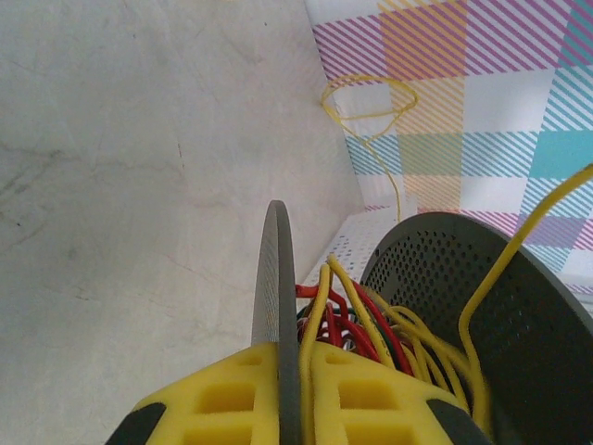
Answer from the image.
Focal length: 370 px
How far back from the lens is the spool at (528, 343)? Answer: 10.6 centimeters
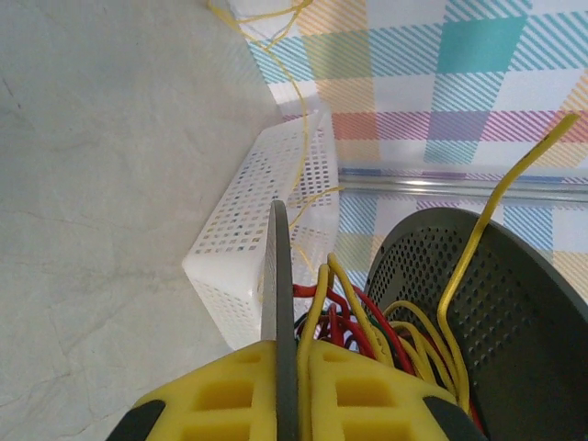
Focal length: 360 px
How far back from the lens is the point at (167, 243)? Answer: 36.7 centimeters
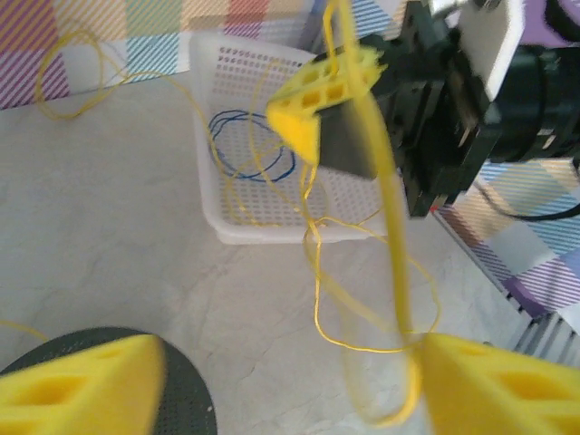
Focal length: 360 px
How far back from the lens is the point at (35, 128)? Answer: 47.4 centimeters
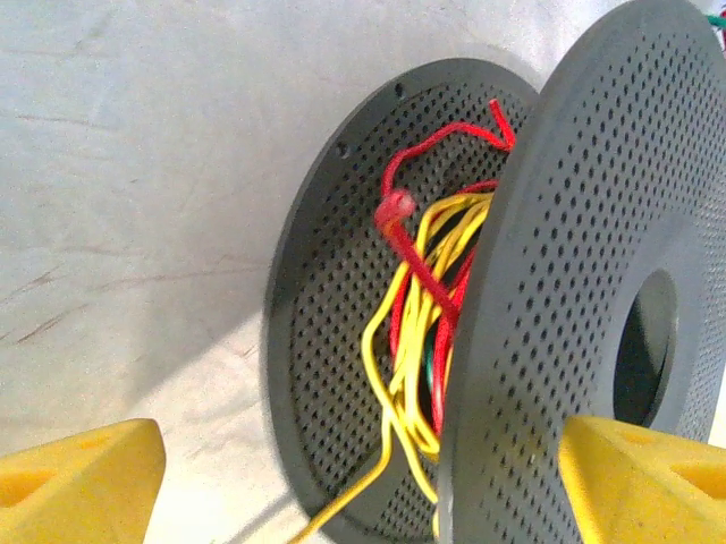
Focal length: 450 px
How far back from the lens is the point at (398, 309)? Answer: 14.8 centimeters
